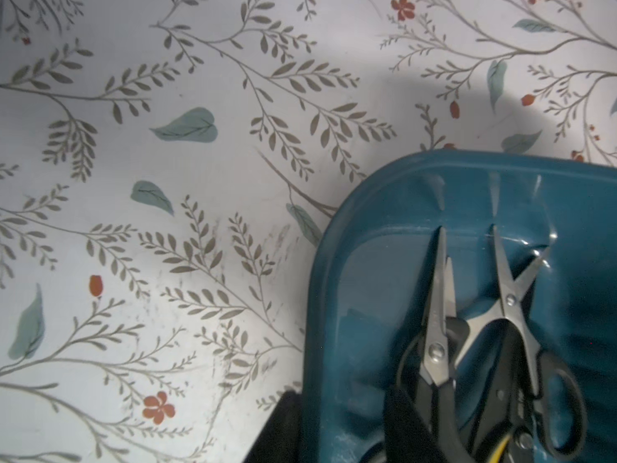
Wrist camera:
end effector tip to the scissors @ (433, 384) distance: 2.0 inches
